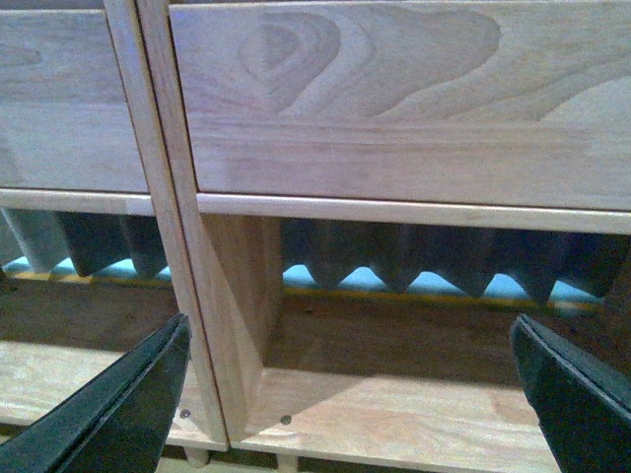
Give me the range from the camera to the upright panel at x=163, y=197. 33.0 cm.
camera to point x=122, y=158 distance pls 31.6 cm.
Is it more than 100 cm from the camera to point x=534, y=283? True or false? False.
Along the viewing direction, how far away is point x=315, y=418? 54.5 cm.
